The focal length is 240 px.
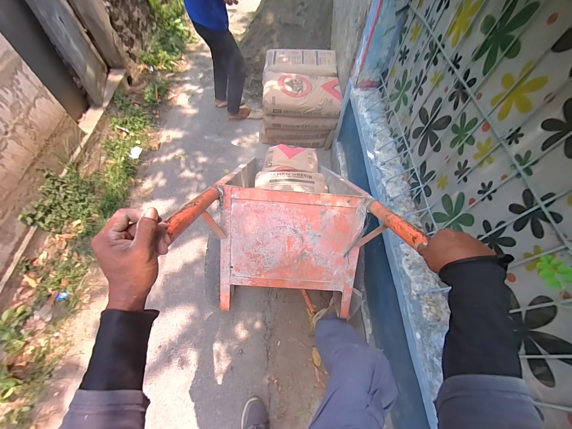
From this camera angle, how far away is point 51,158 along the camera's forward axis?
4.919 ft

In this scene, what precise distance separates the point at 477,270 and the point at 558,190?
41.3cm

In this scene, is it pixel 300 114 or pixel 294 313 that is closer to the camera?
pixel 294 313

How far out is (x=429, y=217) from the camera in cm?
91.4

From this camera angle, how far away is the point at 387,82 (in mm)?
1251

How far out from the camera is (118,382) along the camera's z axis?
0.981 ft

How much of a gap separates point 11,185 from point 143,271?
1626 millimetres

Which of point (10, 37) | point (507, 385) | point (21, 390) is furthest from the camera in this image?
point (10, 37)

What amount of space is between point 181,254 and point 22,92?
4.014ft

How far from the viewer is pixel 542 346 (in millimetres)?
537

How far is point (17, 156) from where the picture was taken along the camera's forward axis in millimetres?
1312

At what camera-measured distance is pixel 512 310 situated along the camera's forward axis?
599mm

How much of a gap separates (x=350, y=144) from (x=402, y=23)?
0.617m

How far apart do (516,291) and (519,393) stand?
1.488 ft

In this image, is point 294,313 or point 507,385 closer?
point 507,385

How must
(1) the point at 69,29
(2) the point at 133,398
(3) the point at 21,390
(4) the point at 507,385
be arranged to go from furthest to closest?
(1) the point at 69,29 → (3) the point at 21,390 → (2) the point at 133,398 → (4) the point at 507,385

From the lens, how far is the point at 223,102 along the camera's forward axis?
2079mm

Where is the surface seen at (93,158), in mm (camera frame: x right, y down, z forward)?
(-1411, -408, 1773)

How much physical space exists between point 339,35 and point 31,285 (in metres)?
2.552

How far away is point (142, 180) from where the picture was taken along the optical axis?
5.792 feet

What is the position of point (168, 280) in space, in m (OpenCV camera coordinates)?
(-0.694, 0.391, 1.421)

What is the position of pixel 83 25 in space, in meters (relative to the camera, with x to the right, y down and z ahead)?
(-1.503, -1.403, 1.792)

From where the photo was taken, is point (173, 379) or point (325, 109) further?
point (325, 109)
